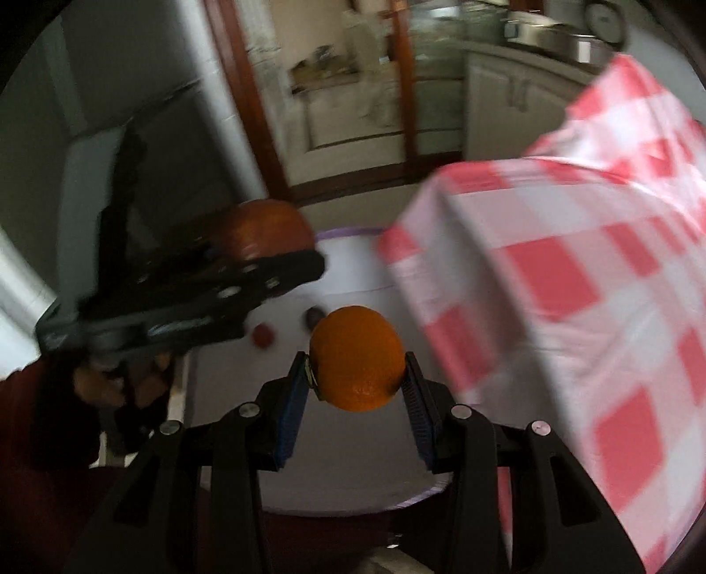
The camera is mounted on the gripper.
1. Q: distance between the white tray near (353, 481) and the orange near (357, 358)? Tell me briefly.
Just about 26.4 cm.
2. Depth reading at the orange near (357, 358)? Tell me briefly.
Somewhere near 10.1 cm.
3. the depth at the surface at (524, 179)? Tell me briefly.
About 19.2 cm.
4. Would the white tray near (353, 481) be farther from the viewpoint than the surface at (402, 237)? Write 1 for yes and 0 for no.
1
